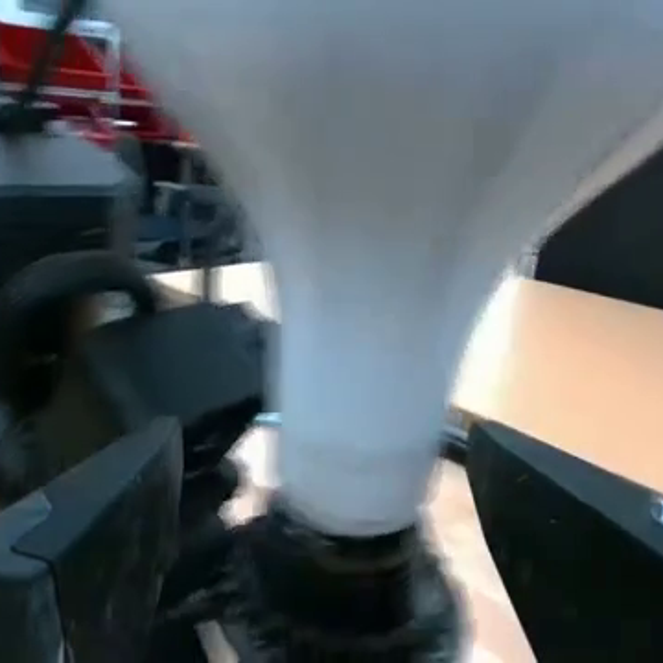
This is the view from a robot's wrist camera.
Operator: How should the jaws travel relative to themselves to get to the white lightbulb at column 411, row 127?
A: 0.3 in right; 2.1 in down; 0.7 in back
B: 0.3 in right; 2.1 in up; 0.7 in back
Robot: B: 0.3 in right; 2.1 in up; 0.7 in back
